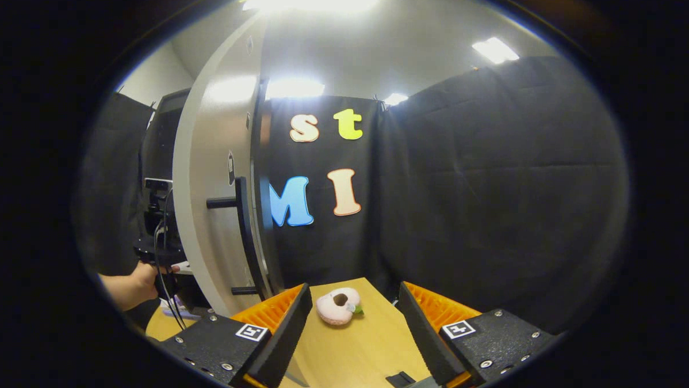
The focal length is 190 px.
- camera-to-point [508, 175] distance (centimeters): 47.1
- camera-to-point [424, 152] distance (centimeters): 82.6
- camera-to-point [318, 264] distance (centimeters): 86.1
- camera-to-point [331, 159] distance (centimeters): 103.0
- camera-to-point [443, 109] distance (centimeters): 72.6
- camera-to-point [395, 107] distance (centimeters): 102.1
- depth to point [401, 144] (centimeters): 96.2
